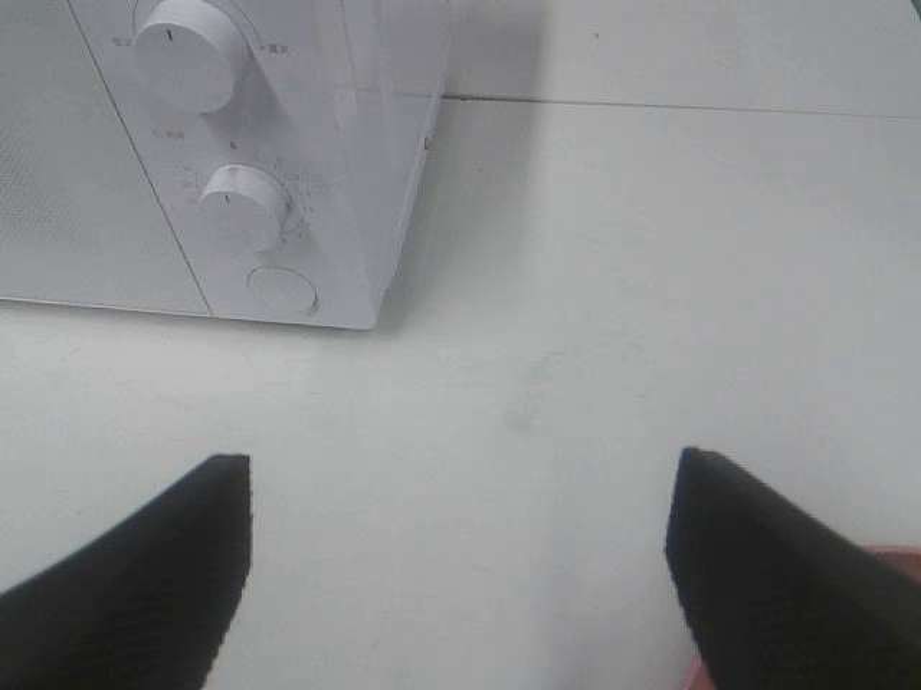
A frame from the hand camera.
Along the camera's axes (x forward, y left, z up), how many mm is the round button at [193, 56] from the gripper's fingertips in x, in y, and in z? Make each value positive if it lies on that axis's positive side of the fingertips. (134, 94, 123)
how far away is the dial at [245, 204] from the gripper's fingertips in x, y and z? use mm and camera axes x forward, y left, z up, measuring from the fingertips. (186, 92, 79)
